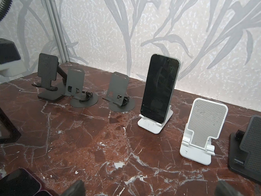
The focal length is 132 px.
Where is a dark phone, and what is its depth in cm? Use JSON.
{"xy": [160, 90], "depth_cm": 31.3}
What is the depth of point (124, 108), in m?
0.411
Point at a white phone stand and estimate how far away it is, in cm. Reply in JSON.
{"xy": [153, 126], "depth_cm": 34.8}
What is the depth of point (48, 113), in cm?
37.0
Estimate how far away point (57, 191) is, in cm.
22.2
